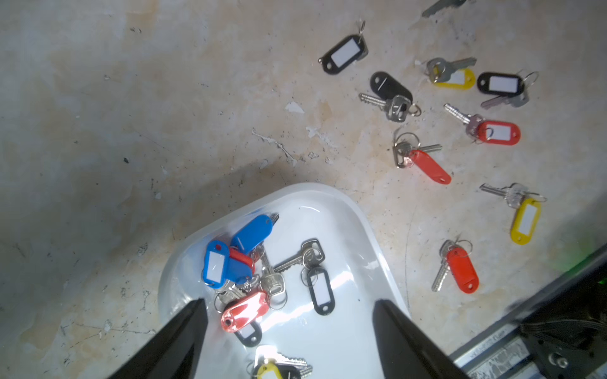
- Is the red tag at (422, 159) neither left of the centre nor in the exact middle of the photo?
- yes
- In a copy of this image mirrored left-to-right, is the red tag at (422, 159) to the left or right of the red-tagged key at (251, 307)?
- left
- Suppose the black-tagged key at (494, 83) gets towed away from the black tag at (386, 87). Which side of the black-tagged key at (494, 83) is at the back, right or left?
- left
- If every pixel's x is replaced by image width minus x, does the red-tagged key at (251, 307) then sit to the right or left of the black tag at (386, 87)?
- right
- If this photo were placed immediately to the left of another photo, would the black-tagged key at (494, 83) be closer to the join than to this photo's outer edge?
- yes
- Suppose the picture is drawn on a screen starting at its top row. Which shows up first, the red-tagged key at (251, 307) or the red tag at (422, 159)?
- the red tag
